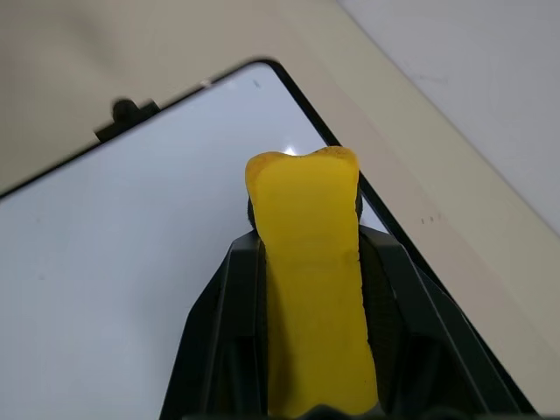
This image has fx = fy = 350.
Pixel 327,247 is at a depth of 86 millimetres.
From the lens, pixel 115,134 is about 164 millimetres away.
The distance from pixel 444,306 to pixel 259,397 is 40 millimetres.
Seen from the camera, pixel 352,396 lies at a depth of 78 millimetres.
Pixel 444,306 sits 66 millimetres from the camera.
